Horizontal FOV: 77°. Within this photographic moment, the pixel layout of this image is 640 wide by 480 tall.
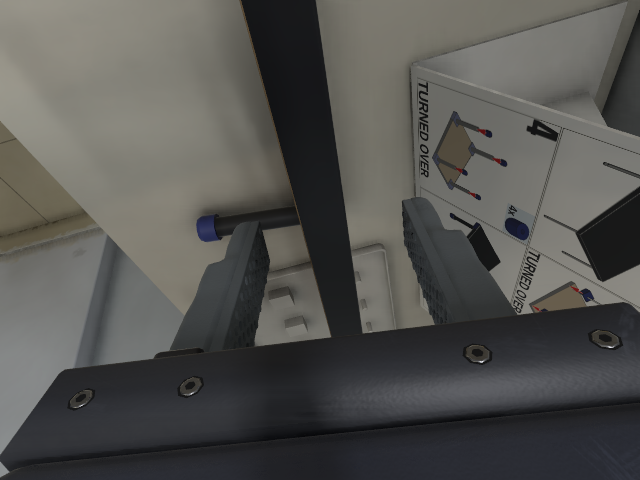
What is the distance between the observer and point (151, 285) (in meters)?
1.252

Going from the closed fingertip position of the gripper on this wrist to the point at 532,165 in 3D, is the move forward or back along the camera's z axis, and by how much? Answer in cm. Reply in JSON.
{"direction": "forward", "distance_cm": 15.5}

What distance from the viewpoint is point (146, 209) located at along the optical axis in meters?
0.430

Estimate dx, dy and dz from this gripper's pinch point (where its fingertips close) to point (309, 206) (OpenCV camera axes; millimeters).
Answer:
(-9, -7, -33)

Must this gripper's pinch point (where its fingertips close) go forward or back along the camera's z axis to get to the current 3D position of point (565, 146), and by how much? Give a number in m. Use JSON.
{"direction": "forward", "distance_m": 0.123}

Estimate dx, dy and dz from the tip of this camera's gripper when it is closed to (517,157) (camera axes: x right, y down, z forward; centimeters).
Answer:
(15.4, -6.3, 16.2)

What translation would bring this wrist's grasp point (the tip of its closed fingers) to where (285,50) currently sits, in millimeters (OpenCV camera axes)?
(-13, -40, -71)

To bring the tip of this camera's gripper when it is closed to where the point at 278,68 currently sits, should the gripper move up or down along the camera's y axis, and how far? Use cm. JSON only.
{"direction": "up", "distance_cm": 3.7}

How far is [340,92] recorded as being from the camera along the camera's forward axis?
36.8cm

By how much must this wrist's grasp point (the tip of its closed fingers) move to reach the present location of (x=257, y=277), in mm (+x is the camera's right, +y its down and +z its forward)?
(-27, 17, -22)

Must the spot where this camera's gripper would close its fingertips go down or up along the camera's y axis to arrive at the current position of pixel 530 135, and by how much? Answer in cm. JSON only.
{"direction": "up", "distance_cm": 7.5}

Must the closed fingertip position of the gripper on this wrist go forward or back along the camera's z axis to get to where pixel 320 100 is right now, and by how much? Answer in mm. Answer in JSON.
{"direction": "back", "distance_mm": 61}

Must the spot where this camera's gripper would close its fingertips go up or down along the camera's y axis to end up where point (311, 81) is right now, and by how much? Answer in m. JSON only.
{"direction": "up", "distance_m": 0.035}

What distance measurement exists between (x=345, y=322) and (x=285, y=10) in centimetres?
13.7

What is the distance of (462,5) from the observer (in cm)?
32.9

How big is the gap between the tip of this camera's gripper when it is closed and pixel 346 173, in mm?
286

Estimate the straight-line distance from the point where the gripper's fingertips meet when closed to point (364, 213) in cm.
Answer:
33.2

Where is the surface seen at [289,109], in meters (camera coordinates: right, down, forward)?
(-0.008, -0.034, 0.104)
